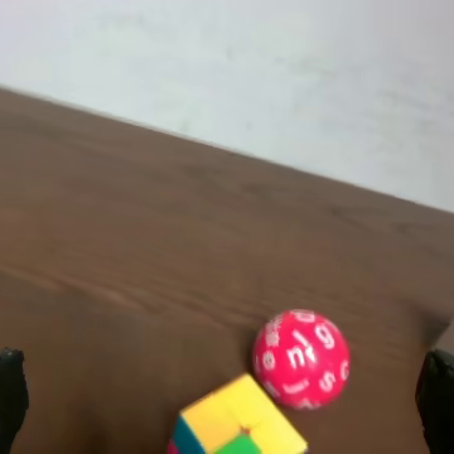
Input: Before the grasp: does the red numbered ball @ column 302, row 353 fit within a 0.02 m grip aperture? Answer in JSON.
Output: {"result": false}
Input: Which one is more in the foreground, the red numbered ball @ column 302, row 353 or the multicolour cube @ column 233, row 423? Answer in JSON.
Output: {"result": "multicolour cube"}
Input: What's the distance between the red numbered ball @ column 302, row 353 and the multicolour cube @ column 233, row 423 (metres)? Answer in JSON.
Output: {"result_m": 0.065}
